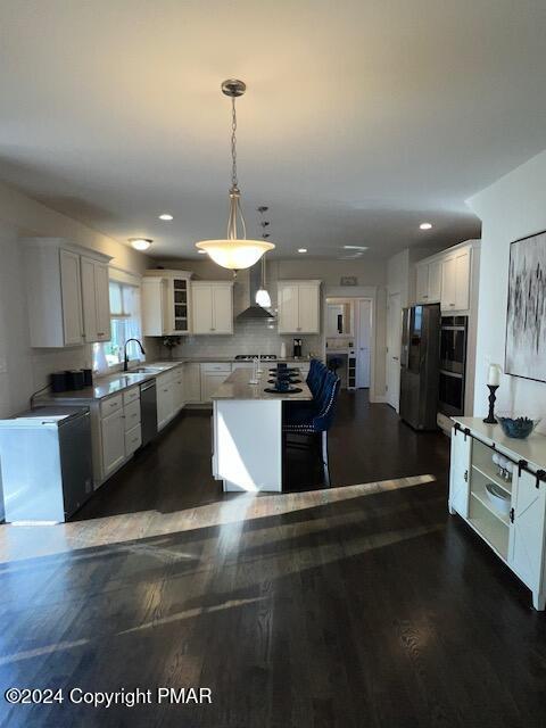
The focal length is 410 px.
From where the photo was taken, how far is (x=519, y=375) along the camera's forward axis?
304cm

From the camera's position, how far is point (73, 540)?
2.91m

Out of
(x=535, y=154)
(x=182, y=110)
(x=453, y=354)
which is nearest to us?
(x=182, y=110)

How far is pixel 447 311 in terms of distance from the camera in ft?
17.1

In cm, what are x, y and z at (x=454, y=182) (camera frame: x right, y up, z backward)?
(150, 150, -339)

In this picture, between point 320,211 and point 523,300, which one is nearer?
point 523,300

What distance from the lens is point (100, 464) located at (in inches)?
148

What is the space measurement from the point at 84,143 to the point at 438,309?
4468 mm

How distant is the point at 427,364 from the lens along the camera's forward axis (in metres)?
5.50

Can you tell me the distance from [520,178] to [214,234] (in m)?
3.45

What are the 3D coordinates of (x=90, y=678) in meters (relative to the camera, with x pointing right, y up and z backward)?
(-0.80, -1.37, -1.79)

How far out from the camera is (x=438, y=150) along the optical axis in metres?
2.77

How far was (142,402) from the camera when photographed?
15.9 ft

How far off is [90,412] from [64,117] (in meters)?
2.33

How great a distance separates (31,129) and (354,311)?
292 inches

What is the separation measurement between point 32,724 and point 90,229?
4.64 m

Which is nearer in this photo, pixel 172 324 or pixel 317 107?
pixel 317 107

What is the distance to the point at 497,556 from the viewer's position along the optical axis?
267 centimetres

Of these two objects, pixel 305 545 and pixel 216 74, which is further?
pixel 305 545

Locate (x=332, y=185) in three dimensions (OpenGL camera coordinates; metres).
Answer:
(0.51, 1.52, -3.50)

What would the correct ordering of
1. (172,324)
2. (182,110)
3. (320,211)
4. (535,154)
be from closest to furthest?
(182,110) → (535,154) → (320,211) → (172,324)

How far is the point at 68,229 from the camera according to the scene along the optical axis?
14.4 ft

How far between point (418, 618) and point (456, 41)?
2695 millimetres
